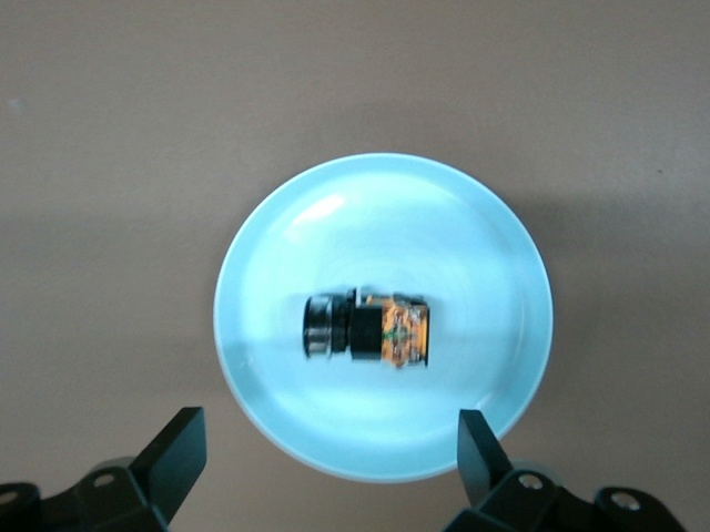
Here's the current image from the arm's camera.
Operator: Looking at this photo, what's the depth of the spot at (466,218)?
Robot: around 23.2 centimetres
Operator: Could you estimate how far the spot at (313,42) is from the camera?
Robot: around 23.4 centimetres
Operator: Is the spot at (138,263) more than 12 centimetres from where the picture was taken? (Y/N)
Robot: Y
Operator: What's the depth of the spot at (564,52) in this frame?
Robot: around 22.7 centimetres
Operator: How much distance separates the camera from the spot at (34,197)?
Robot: around 25.6 centimetres
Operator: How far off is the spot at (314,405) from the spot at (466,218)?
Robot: around 14.1 centimetres
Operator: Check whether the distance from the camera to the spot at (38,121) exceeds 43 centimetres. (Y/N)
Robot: N
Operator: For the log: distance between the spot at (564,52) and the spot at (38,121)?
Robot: around 29.9 centimetres
